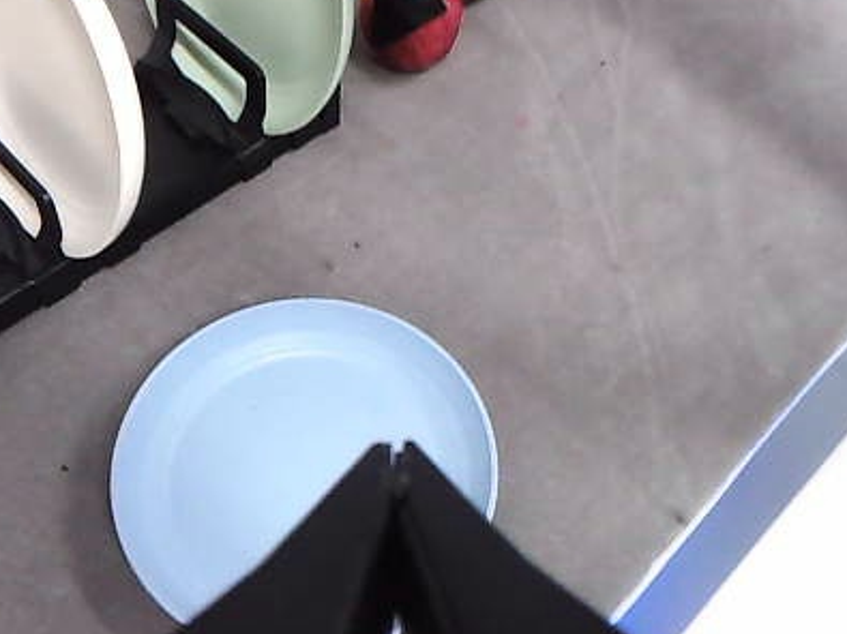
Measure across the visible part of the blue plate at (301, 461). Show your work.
Actual span ≈ 20.1 cm
Edge pixels: (110, 500), (467, 378)
Apparent span = √((467 - 110)² + (500 - 378)²) = 377 px
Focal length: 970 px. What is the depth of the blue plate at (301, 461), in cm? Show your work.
Depth = focal length × actual span / apparent span = 970 × 20.1 / 377 = 51.7 cm
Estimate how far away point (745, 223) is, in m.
0.644
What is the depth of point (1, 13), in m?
0.552
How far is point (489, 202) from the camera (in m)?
0.642
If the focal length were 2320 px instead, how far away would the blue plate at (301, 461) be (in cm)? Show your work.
Depth = focal length × actual span / apparent span = 2320 × 20.1 / 377 = 123.7 cm
